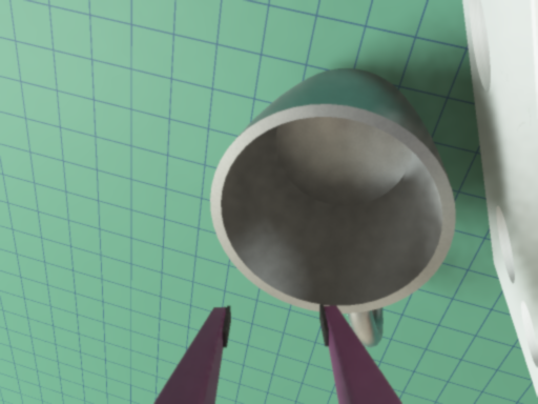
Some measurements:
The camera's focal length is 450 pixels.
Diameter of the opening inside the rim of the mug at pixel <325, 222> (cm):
7.3
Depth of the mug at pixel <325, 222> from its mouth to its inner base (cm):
6.3
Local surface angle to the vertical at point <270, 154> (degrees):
8
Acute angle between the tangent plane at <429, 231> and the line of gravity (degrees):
3
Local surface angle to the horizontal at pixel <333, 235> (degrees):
83
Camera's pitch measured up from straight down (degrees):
33
